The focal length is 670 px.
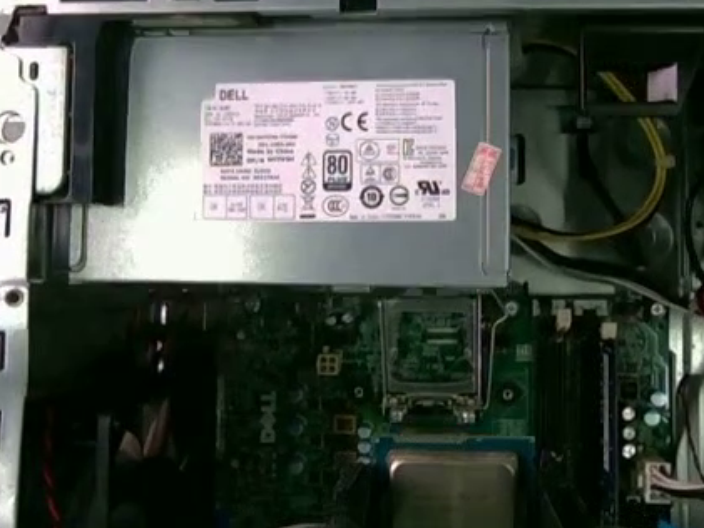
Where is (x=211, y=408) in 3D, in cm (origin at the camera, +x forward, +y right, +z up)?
(30.0, -6.1, -6.3)

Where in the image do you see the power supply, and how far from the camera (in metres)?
[164, 156], 0.207 metres

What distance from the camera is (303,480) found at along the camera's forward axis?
1.127 ft

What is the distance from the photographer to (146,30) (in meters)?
0.21

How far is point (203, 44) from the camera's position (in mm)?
205

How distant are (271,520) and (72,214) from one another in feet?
0.67

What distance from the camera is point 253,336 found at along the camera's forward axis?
1.144 ft

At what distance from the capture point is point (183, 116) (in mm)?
206

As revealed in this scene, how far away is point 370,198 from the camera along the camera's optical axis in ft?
0.65

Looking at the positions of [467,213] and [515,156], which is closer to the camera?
[467,213]

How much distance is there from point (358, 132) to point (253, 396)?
0.628 feet

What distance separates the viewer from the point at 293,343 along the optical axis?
0.35 metres

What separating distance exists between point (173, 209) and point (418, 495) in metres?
0.11

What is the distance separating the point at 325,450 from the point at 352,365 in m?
0.04

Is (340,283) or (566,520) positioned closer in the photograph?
(566,520)

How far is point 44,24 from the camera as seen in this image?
0.20m

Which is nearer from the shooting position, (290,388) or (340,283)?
(340,283)

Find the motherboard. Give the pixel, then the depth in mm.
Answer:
(300,373), 341 mm

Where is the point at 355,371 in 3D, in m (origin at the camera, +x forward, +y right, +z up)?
(0.340, 0.002, -0.054)
